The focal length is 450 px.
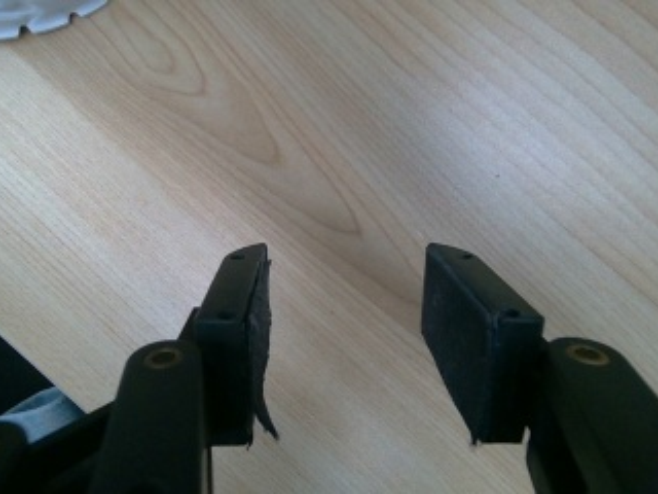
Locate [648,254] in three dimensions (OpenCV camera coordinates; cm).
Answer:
(11.9, 0.3, 17.1)

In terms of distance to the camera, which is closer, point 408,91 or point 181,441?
point 181,441

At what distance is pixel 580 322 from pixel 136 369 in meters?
0.16

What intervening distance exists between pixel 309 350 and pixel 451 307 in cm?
8.9

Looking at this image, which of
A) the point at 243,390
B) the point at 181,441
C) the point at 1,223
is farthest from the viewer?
the point at 1,223

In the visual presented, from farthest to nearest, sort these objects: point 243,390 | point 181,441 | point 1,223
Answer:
point 1,223, point 243,390, point 181,441

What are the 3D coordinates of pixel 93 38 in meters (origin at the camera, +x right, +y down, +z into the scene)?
(-0.086, -0.076, 0.158)

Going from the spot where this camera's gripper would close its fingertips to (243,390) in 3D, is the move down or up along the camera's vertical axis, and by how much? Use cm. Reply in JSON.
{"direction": "down", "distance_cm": 1.7}

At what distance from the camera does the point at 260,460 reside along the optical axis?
0.551ft

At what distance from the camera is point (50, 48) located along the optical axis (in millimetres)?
158

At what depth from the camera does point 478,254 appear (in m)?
0.17

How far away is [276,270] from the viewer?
0.542 feet

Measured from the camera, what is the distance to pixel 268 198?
0.538 feet

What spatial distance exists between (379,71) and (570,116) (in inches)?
2.85

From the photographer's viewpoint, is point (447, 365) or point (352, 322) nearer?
point (447, 365)

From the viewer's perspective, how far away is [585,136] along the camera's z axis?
168 millimetres

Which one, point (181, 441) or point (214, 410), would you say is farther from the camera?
point (214, 410)

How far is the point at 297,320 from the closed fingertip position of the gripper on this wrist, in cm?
6.0

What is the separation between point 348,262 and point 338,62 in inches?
2.87

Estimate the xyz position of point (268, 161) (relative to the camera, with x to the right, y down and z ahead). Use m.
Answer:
(-0.022, -0.031, 0.163)

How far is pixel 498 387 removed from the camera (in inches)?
2.94

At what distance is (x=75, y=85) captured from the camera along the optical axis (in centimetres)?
15.9

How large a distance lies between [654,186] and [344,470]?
0.16m

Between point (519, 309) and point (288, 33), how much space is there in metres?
0.13

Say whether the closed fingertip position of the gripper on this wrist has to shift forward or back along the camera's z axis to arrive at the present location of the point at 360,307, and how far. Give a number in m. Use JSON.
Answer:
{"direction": "forward", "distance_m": 0.054}

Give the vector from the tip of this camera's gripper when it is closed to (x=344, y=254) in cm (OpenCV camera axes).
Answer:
(0.2, -0.4, 5.3)

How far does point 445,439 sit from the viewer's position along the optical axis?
17.0 cm
